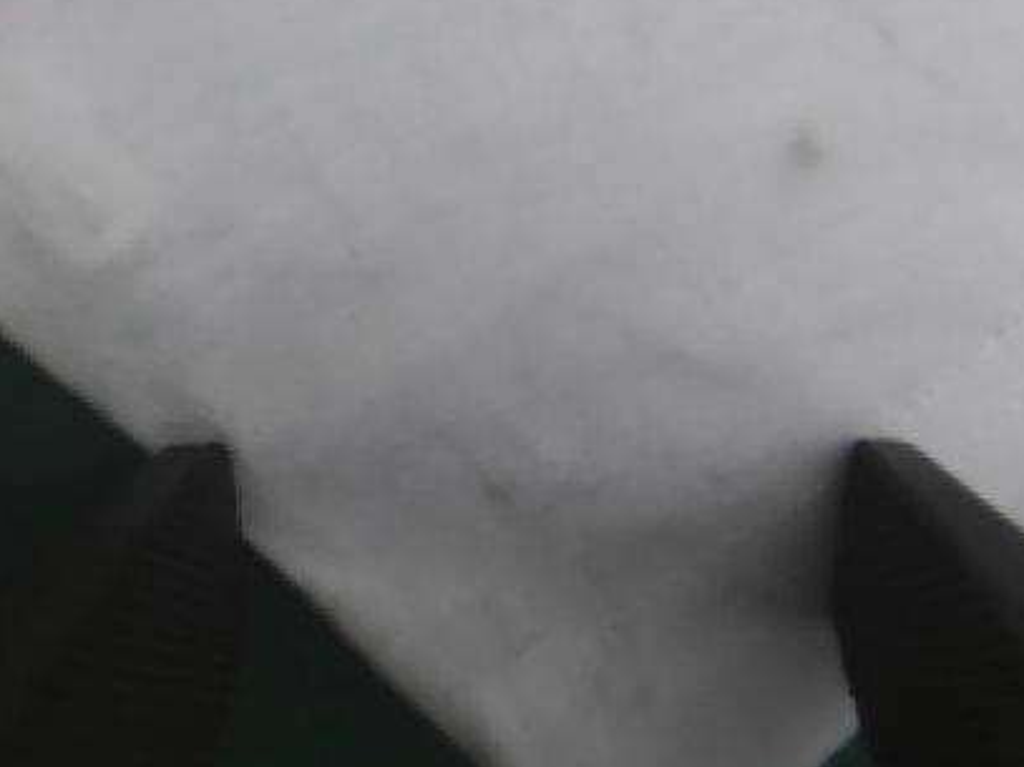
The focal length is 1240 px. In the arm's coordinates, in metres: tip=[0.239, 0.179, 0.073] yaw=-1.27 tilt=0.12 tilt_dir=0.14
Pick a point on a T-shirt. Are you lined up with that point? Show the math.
T-shirt: pixel (589, 287)
Where the gripper would land: (527, 532)
Error right in the image ≈ 0.006 m
Error up in the image ≈ 0.026 m
Image right, in the arm's axes = (cos(yaw), sin(yaw)) = (cos(-1.27), sin(-1.27)) = (0.296, -0.955)
Image up, in the arm's axes = (-sin(yaw), cos(yaw)) = (0.955, 0.296)
Move = error right · image right + error up · image up = 0.006 · (0.296, -0.955) + 0.026 · (0.955, 0.296) = (0.027, 0.002) m
Target = tip + move = (0.239, 0.179) + (0.027, 0.002) = (0.266, 0.181) m
Distance to move = √(0.027² + 0.002²) = 0.027 m
Lined up (within 0.02 m)? 0.027 ≥ 0.02, so no
